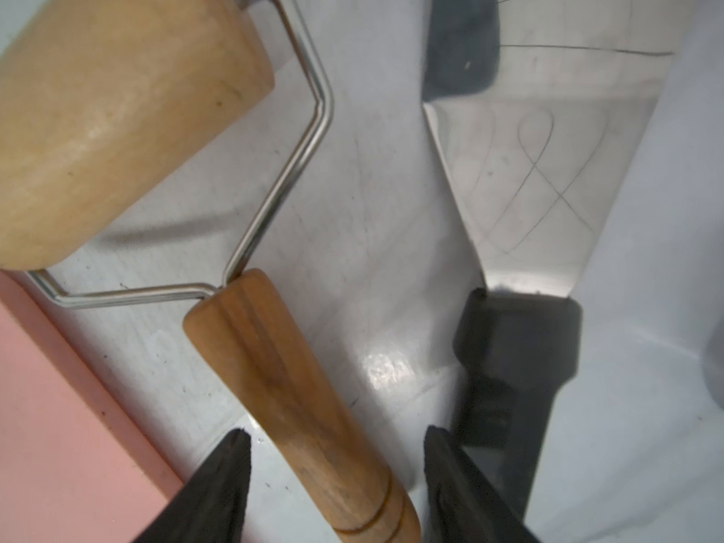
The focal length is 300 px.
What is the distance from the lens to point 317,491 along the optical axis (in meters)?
0.094

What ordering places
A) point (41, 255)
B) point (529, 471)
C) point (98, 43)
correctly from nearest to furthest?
point (98, 43)
point (41, 255)
point (529, 471)

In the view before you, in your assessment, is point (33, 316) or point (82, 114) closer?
point (82, 114)

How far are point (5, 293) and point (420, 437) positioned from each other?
17.3 centimetres

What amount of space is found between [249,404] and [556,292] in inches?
3.56

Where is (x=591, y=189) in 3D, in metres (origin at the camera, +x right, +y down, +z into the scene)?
(0.065, -0.022, 0.092)

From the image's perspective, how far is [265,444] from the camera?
0.129 meters

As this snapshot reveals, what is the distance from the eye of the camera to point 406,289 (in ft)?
0.355

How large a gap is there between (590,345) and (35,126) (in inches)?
6.50

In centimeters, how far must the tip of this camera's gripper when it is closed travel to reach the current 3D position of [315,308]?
4.3

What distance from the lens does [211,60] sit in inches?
2.43

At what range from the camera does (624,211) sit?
98 mm

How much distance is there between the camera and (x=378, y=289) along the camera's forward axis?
10.9 cm

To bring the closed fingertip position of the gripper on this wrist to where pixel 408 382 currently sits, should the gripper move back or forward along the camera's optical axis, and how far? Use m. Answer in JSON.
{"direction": "forward", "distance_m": 0.023}

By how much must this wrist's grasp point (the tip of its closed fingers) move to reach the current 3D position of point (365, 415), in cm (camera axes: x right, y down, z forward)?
(0.8, 0.3, 2.8)

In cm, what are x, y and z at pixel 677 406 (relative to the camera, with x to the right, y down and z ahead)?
(10.9, 4.4, 11.5)

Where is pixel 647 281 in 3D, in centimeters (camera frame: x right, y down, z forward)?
(9.0, 0.3, 10.3)

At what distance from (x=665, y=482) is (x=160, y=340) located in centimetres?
20.2

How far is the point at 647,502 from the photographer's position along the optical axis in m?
0.126

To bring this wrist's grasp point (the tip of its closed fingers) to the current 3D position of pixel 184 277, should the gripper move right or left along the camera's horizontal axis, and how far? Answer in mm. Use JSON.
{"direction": "left", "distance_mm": 61}

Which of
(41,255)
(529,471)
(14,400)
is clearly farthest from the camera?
(14,400)

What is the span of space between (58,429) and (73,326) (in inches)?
2.20

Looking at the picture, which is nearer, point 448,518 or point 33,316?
point 448,518

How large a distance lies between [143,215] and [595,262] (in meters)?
0.155

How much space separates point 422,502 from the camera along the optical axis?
13.3 centimetres

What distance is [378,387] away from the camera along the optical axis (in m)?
0.119
